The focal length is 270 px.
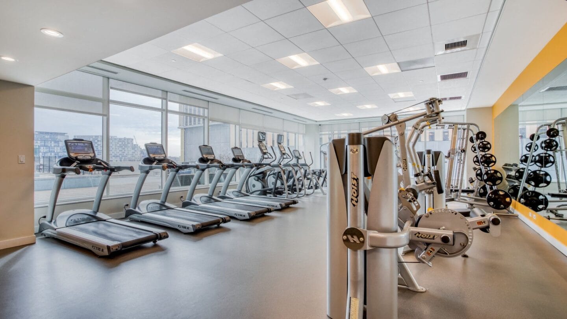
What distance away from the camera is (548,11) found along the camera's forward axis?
10.1 ft

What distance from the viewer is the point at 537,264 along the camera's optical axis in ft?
10.0

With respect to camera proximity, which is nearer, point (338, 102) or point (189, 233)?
point (189, 233)

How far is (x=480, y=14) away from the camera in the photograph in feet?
11.0

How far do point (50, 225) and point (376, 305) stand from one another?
4.80m

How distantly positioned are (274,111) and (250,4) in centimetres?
666

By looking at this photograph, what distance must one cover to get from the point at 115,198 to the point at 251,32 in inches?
174

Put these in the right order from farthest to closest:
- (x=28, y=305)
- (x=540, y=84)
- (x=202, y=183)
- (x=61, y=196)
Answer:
(x=202, y=183)
(x=61, y=196)
(x=540, y=84)
(x=28, y=305)

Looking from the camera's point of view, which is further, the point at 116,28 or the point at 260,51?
the point at 260,51

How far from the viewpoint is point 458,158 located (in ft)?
19.2

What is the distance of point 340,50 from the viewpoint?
4.45 meters

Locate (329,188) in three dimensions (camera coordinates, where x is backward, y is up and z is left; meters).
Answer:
(-1.80, -0.19, -0.31)

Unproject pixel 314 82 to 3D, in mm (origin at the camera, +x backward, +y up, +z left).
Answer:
(-6348, 1818, -743)

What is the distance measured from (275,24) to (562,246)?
4671mm

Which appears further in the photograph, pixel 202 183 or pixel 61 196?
pixel 202 183

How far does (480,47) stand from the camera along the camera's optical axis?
434 cm

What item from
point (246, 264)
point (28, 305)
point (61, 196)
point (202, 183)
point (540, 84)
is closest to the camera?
point (28, 305)

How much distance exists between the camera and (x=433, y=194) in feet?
12.6

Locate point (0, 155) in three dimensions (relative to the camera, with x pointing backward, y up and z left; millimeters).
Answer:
(-3627, 56, 3842)

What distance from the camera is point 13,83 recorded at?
3.76m

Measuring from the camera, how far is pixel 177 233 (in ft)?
14.4

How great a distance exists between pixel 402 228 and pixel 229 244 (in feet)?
7.70

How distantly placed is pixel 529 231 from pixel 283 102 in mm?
6464
